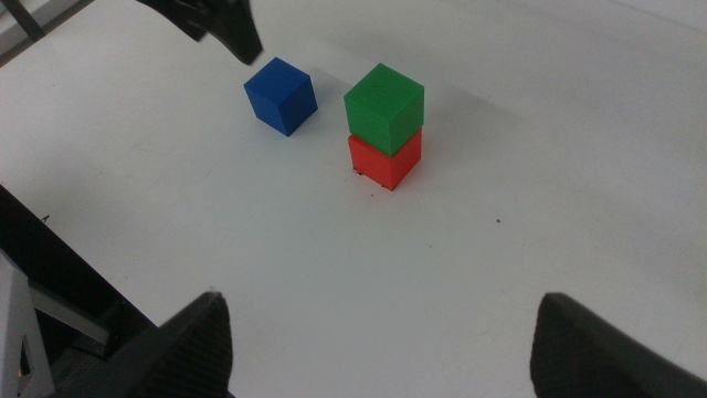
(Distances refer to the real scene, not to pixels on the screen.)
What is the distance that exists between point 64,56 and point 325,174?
0.388 meters

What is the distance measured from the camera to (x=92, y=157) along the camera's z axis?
53.7 cm

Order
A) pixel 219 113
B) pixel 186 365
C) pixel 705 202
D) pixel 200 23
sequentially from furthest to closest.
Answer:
pixel 219 113 → pixel 705 202 → pixel 200 23 → pixel 186 365

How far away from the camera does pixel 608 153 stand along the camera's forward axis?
0.492 metres

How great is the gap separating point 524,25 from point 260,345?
473mm

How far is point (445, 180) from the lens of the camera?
487 millimetres

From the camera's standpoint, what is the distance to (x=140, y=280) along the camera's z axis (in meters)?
0.453

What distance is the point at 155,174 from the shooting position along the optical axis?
20.40 inches

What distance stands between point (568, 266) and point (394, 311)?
0.154m

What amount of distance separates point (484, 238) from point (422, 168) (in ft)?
0.308

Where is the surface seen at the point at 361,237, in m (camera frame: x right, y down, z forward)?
(0.014, 0.033, 0.460)

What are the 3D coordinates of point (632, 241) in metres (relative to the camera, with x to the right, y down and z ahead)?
(0.251, 0.035, 0.439)

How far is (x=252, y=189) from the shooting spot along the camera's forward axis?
49.8 cm

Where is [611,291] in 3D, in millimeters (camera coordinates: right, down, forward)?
(220, 74, 416)

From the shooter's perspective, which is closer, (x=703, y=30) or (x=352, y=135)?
(x=352, y=135)

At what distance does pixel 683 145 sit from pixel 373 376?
0.377 metres

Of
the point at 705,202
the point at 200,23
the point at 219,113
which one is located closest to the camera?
the point at 200,23

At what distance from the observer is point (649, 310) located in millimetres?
405

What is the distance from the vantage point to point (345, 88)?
56.4cm

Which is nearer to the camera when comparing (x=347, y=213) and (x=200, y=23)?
(x=200, y=23)

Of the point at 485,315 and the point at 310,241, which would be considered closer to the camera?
the point at 485,315

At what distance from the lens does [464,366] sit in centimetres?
39.2

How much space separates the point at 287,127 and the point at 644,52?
16.09 inches
